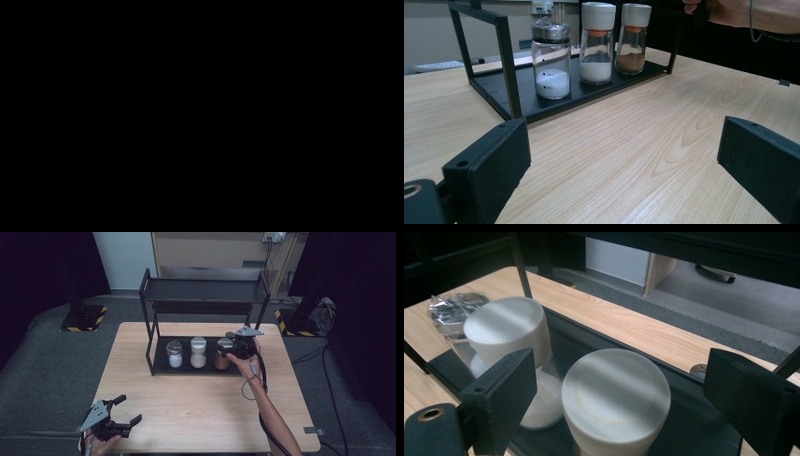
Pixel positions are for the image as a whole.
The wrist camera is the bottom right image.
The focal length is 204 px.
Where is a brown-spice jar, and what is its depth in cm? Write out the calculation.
Pixel: (616, 400)
Endpoints: (562, 402), (670, 402)
Apparent size = 670 - 562 = 108 px
True size ~ 6.5 cm
Depth = focal length * true size / apparent size = 204 * 6.5 / 108 = 12.3 cm
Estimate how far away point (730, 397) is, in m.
0.082
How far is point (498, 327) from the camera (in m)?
0.158
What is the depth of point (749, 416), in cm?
7.2
